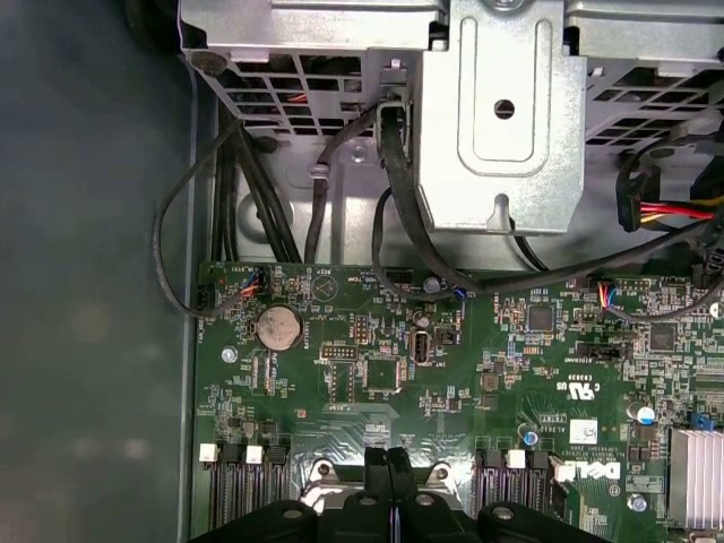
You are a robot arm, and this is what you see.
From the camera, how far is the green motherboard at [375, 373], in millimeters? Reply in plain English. The depth of the green motherboard at [375, 373] is 211 millimeters.
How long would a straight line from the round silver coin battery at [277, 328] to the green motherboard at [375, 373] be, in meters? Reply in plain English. The straight-line distance between the round silver coin battery at [277, 328] and the green motherboard at [375, 373] is 0.050 meters.
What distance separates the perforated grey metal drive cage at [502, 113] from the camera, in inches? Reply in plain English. Seen from the camera, the perforated grey metal drive cage at [502, 113] lies at a depth of 5.2 inches.
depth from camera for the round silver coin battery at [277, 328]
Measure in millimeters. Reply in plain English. The round silver coin battery at [277, 328] appears at a camera distance of 205 millimeters.
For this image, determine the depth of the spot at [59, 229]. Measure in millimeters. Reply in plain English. Along the camera's viewing axis, the spot at [59, 229] is 118 millimeters out.
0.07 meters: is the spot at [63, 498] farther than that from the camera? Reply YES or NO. YES
